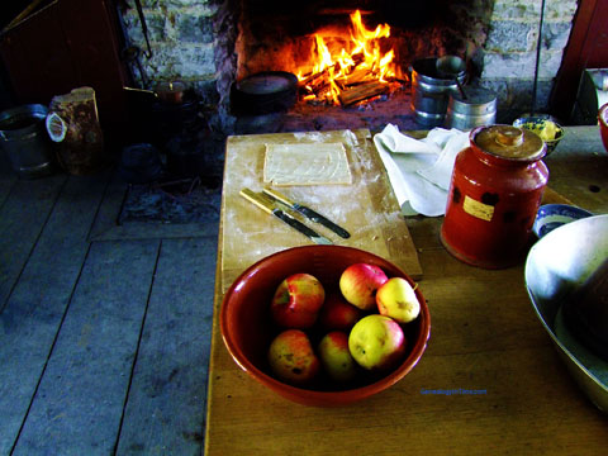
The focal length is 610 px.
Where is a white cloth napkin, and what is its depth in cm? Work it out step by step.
Location: (421, 166)
Endpoints: (417, 139), (427, 215)
Size in the image = √((427 - 417)² + (215 - 139)²) = 77 px
True size ≈ 15.5 cm
Depth = focal length · true size / size in the image = 610 · 15.5 / 77 = 122.8 cm
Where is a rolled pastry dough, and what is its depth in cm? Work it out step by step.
Location: (307, 164)
Endpoints: (264, 164), (347, 165)
Size in the image = √((347 - 264)² + (165 - 164)²) = 83 px
True size ≈ 17.1 cm
Depth = focal length · true size / size in the image = 610 · 17.1 / 83 = 125.7 cm
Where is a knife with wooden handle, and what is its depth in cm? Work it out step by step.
Location: (283, 215)
Endpoints: (241, 190), (329, 245)
Size in the image = √((329 - 241)² + (245 - 190)²) = 104 px
True size ≈ 19.2 cm
Depth = focal length · true size / size in the image = 610 · 19.2 / 104 = 112.6 cm
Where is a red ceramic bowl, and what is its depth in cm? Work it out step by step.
Location: (260, 327)
Endpoints: (222, 304), (424, 345)
Size in the image = √((424 - 222)² + (345 - 304)²) = 206 px
True size ≈ 28.5 cm
Depth = focal length · true size / size in the image = 610 · 28.5 / 206 = 84.4 cm
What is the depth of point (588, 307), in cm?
83.6
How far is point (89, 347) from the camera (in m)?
1.542
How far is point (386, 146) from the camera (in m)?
1.292
